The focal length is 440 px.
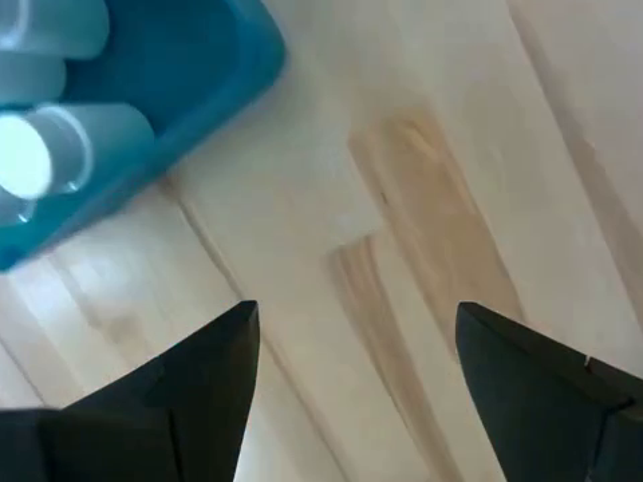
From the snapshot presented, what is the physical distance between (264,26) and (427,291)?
0.13 meters

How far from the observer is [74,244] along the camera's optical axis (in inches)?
9.61

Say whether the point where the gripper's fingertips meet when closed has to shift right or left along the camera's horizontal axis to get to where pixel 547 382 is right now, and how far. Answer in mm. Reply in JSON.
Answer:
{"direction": "right", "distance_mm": 27}

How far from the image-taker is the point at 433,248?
0.617ft

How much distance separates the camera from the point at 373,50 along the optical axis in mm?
175

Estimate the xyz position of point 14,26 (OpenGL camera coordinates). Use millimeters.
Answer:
(-120, 84, -168)

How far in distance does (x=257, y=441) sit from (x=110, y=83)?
0.20m

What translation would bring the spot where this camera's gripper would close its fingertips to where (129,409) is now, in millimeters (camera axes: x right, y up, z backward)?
(-35, -2, 52)

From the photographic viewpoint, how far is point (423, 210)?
0.608 ft

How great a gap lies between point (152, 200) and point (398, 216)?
0.13 metres

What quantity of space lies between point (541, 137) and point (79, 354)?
10.89 inches

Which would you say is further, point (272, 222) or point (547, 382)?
point (272, 222)

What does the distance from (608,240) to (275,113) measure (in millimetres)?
146

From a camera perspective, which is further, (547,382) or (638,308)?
(638,308)

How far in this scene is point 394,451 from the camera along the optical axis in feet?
0.72

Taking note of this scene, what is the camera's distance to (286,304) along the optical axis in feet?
0.71

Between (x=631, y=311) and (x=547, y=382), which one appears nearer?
(x=547, y=382)

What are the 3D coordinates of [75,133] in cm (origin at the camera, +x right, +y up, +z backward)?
(-9.2, 4.0, -16.1)

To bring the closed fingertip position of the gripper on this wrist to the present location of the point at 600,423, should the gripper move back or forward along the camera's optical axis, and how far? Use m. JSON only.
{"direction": "back", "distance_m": 0.050}

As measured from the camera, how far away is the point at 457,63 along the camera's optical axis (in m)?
0.17

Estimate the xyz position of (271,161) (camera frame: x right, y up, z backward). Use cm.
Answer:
(-2.3, 3.6, -19.9)

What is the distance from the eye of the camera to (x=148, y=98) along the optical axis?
20.9 centimetres

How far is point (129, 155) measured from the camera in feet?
0.60

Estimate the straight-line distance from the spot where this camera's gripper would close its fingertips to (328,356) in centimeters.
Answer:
11.3

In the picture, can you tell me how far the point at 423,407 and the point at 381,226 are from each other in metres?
0.09
